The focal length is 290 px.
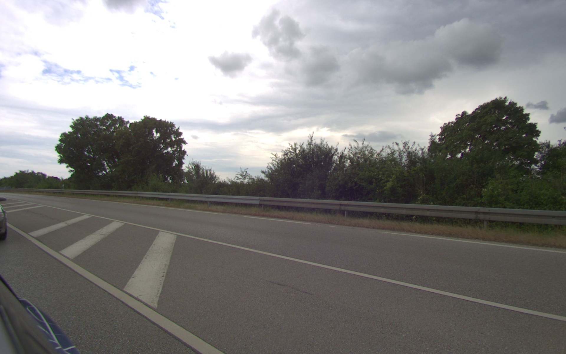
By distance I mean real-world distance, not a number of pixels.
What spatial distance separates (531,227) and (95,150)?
3816cm

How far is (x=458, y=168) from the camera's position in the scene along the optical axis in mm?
9989

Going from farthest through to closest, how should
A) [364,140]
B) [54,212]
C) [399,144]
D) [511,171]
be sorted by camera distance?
[54,212]
[364,140]
[399,144]
[511,171]

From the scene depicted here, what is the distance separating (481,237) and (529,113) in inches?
1039

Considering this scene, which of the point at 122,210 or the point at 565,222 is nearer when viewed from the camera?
the point at 565,222

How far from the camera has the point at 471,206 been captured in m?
9.15

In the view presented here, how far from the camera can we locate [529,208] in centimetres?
834

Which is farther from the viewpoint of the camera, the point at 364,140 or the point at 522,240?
the point at 364,140

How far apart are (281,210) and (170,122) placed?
25.8 meters

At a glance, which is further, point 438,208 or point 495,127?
point 495,127

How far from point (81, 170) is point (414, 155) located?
1450 inches

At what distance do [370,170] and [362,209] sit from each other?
2459 mm

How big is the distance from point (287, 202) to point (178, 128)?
24414 millimetres

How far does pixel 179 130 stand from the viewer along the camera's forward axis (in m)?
32.5

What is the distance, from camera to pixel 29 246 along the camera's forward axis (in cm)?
682

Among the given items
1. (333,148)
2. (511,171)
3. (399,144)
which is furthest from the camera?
(333,148)

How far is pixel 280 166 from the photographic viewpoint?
47.5ft

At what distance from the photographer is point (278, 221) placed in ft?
34.1

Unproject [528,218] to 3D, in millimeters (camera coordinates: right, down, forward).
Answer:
(5897, 976, 6942)

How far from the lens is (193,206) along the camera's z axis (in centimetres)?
1661

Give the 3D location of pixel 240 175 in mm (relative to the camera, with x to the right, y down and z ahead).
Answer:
(-2380, -17, 18167)

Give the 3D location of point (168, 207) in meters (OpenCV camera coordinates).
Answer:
(-6.23, 1.75, 16.66)

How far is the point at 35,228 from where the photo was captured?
9.45m
